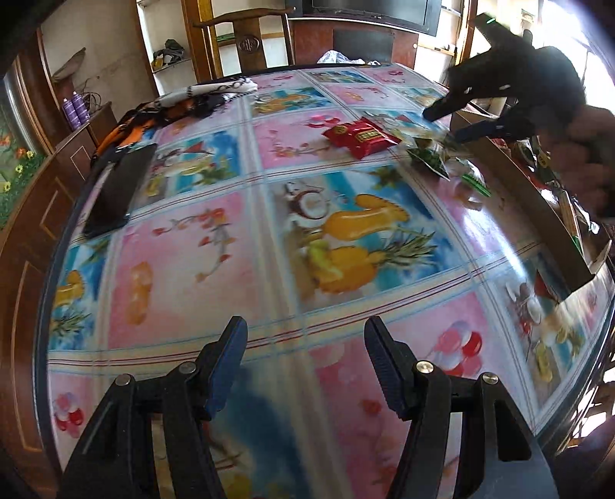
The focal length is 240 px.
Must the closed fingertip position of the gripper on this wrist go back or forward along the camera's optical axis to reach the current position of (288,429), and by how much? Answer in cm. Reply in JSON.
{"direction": "back", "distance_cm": 2.6}

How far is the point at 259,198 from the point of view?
0.646 feet

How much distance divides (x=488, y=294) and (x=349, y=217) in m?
0.130

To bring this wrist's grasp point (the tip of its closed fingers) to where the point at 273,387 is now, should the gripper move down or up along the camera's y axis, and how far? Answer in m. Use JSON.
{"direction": "down", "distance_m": 0.038}

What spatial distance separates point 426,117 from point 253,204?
19.2 cm

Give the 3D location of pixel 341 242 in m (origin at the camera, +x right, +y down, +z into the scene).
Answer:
(0.026, -0.011, 0.170)

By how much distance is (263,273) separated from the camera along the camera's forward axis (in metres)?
0.158

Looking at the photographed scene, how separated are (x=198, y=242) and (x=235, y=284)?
5.2cm

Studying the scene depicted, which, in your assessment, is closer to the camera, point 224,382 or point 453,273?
point 224,382

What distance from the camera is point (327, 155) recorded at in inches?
9.07

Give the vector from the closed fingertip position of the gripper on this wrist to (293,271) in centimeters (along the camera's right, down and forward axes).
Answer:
(-0.9, -2.6, 2.7)

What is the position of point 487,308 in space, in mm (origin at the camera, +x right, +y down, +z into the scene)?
(136, 38, 136)

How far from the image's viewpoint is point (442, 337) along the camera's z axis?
0.128 meters

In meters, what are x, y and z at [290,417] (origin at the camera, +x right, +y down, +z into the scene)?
(-0.009, 0.087, 0.108)

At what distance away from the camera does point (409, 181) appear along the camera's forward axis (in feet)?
0.680

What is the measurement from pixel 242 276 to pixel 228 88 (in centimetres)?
37.4

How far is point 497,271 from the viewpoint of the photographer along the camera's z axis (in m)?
0.152

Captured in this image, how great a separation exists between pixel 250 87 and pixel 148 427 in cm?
49.1

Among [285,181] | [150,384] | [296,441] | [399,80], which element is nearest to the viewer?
[150,384]

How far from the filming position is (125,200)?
0.202 m

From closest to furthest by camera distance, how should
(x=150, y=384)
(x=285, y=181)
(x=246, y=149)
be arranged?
(x=150, y=384), (x=285, y=181), (x=246, y=149)

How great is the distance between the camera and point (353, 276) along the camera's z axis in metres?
0.155

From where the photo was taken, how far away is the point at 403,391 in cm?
6.6

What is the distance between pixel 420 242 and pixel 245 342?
0.144m

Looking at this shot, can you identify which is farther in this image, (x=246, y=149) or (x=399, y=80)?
(x=399, y=80)

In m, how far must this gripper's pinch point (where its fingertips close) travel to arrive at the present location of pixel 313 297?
0.020

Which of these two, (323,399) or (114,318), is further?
(114,318)
